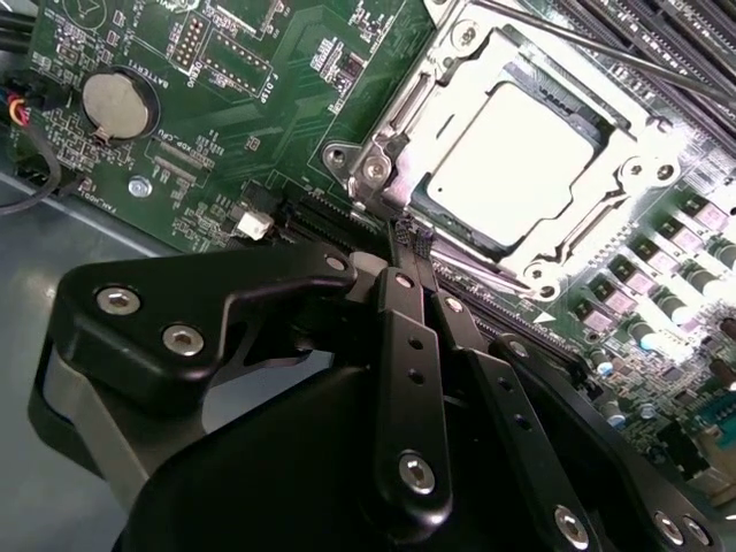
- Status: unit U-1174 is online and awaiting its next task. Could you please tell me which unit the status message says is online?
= U-1174
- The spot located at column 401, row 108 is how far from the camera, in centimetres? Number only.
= 14
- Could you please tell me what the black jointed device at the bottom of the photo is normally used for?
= gripping and handling objects
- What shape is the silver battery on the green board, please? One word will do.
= round
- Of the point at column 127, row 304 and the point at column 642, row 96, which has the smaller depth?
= point at column 127, row 304
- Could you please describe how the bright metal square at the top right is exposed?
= overexposed, washed out to white
